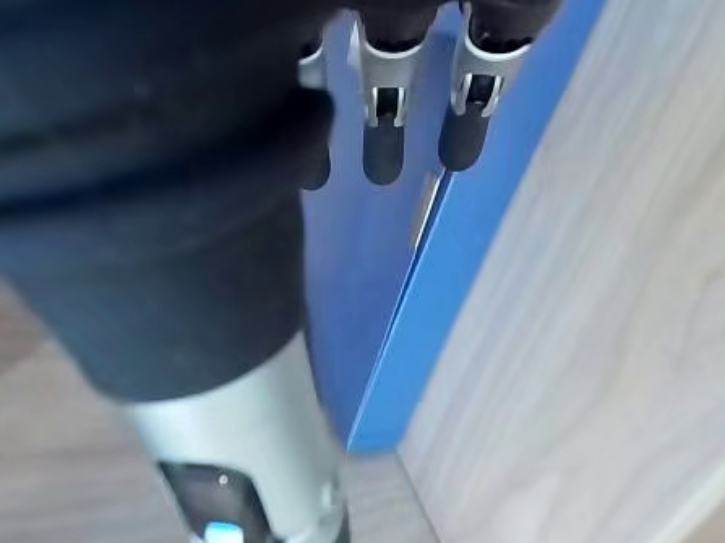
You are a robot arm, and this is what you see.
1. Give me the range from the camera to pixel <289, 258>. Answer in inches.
Close to 2.4in.
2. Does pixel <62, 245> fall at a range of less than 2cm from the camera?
No.
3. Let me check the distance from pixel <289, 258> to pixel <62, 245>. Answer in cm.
Around 2.5cm, point to point.
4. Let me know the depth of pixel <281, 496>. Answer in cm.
About 7.0cm from the camera.
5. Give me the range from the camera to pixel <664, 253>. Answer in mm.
The camera is 175mm from pixel <664, 253>.
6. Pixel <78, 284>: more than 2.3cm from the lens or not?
Yes.
